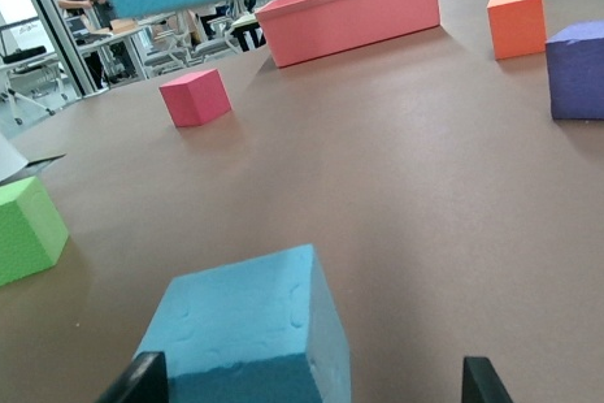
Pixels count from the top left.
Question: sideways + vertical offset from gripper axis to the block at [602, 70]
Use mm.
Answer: right by 191, up by 116

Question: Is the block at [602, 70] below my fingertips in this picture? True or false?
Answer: false

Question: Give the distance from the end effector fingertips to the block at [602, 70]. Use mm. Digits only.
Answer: 303

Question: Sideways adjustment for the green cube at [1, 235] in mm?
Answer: left by 248

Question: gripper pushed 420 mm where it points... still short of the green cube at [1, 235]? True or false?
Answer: false

